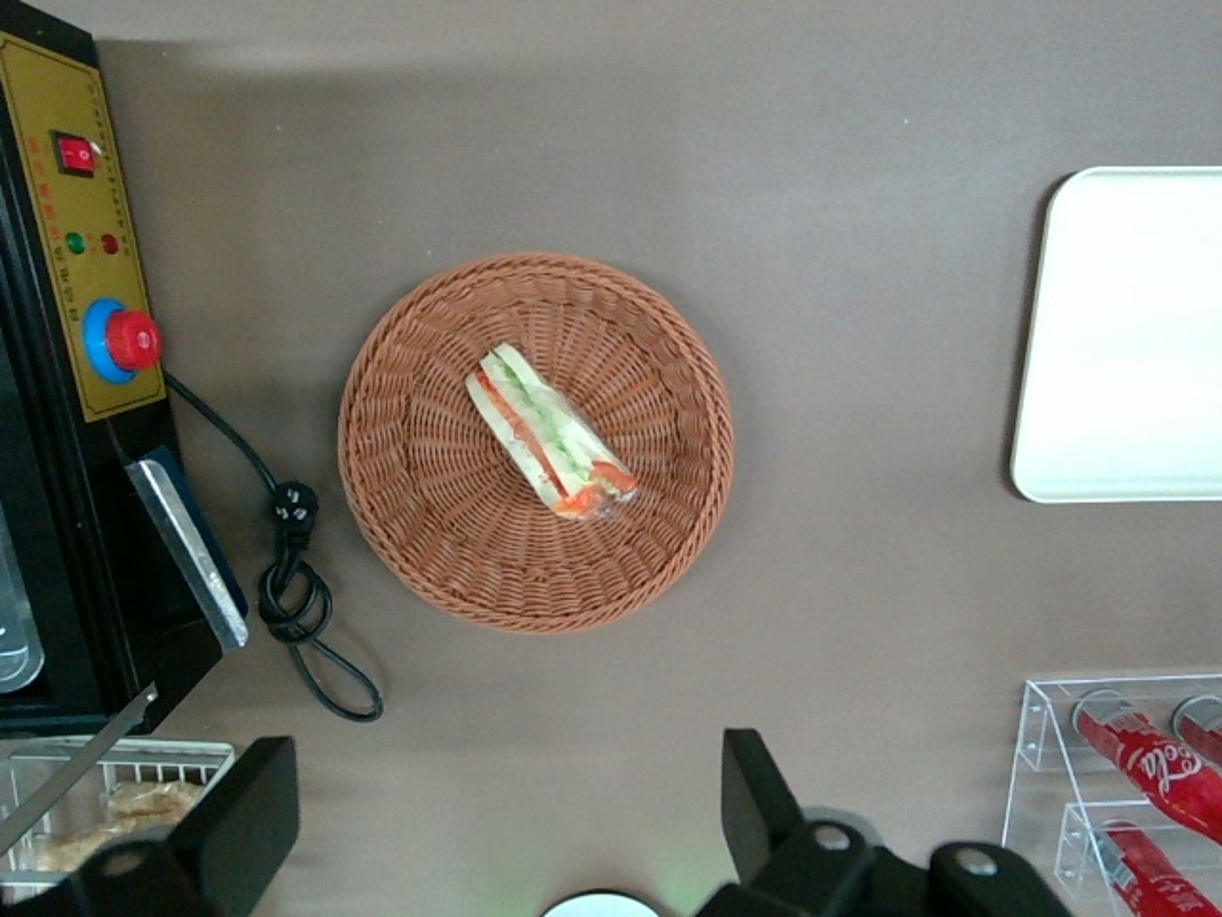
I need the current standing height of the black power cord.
28 mm
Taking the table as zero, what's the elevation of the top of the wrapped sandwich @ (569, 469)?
100 mm
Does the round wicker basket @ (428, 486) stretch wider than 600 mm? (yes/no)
No
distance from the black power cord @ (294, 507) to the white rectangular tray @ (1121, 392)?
678 mm
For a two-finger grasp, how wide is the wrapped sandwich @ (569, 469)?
58 mm
